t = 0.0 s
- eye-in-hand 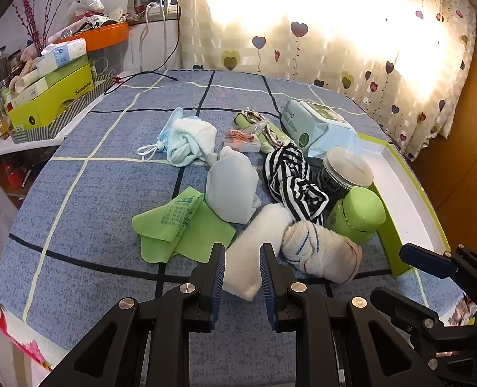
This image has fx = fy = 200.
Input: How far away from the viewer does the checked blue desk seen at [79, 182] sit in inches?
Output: 8.6 inches
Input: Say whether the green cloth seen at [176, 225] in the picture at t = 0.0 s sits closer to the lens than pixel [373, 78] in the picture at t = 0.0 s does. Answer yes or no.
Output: yes
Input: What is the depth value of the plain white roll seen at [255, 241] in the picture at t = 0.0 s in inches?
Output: 7.0 inches
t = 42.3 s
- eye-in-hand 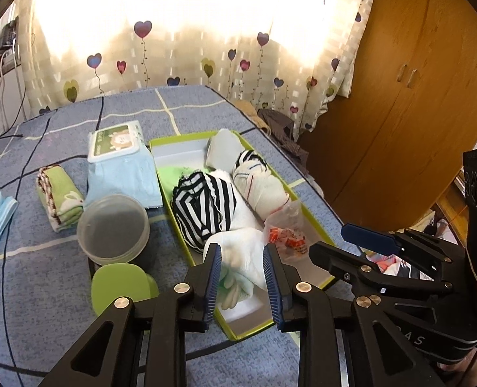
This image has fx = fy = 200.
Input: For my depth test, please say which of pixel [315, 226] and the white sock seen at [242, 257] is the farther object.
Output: pixel [315, 226]
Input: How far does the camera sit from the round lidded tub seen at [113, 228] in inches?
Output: 5.8 inches
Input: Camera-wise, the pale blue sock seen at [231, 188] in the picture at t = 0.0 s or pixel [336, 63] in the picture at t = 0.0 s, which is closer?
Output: the pale blue sock seen at [231, 188] in the picture at t = 0.0 s
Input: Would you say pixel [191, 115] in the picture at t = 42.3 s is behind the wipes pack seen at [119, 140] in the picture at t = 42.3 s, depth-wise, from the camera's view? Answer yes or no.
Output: yes
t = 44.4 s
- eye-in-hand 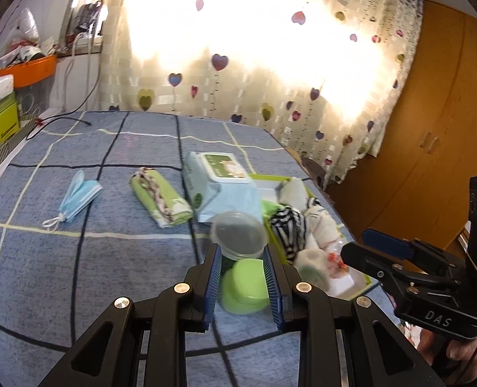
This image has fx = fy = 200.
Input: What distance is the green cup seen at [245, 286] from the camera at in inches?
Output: 7.2 inches
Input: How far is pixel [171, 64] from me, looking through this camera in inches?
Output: 20.3 inches
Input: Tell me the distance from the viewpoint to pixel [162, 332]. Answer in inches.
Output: 2.0 inches
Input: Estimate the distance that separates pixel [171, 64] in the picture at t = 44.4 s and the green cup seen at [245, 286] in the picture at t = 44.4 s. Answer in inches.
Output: 25.2 inches
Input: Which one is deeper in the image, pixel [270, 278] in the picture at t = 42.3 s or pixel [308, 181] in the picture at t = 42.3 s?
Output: pixel [308, 181] in the picture at t = 42.3 s
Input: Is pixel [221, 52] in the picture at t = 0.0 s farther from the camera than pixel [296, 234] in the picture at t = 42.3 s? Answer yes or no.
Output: yes
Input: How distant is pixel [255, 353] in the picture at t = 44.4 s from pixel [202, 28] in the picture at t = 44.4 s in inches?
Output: 32.1 inches
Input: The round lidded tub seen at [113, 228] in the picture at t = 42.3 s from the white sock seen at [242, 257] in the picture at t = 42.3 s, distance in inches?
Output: 4.5 inches
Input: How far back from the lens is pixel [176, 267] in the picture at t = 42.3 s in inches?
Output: 7.5 inches
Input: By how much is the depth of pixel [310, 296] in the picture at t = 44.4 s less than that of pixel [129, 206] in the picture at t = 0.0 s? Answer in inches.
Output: 5.5 inches
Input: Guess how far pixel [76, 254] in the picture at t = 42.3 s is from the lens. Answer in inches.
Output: 6.5 inches
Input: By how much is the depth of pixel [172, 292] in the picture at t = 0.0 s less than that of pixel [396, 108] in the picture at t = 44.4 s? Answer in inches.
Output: 26.8 inches
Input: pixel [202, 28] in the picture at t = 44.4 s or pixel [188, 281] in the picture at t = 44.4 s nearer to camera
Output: pixel [188, 281] in the picture at t = 44.4 s
